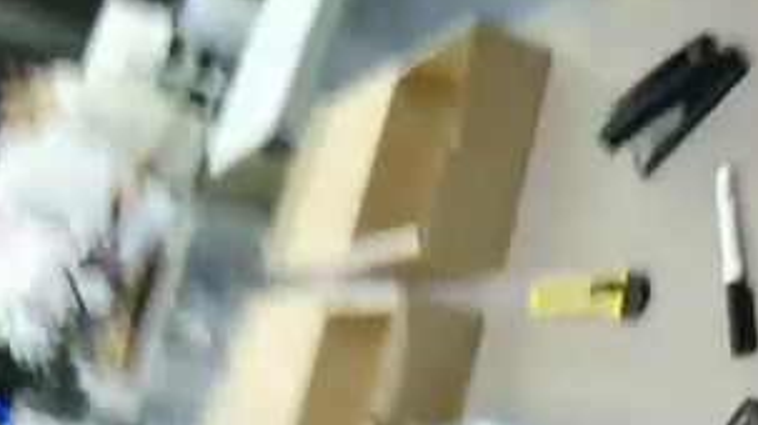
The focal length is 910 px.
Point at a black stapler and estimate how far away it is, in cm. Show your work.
Position in the image: (671, 101)
Opposite edges: (647, 75), (698, 124)
Apparent span = sqrt((698 - 647)^2 + (124 - 75)^2) = 71 px
Real span: about 5.1 cm
Distance from the camera = focal length * real span / apparent span = 910 * 5.1 / 71 = 65.4 cm
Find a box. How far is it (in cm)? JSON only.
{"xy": [466, 128], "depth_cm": 83.3}
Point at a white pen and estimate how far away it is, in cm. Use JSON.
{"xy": [734, 263], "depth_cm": 55.7}
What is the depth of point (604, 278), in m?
0.678
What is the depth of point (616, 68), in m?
0.768
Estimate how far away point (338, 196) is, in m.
1.027
